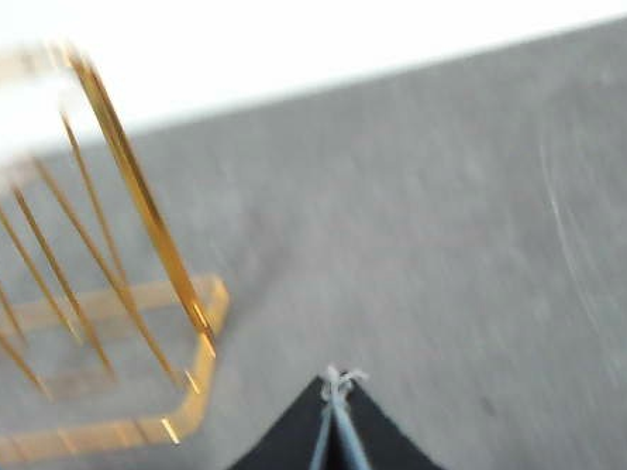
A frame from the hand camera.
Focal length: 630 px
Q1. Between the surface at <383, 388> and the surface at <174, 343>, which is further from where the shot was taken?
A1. Looks like the surface at <174, 343>.

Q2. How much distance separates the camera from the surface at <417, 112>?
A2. It's 61.7 centimetres away.

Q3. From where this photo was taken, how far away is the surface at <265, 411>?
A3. Roughly 32.2 centimetres.

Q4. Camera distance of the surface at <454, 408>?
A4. Roughly 29.3 centimetres.

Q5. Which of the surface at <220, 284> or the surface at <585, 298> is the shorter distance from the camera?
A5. The nearer one is the surface at <585, 298>.

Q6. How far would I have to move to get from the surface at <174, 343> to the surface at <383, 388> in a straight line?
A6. Roughly 14.2 centimetres in a straight line.

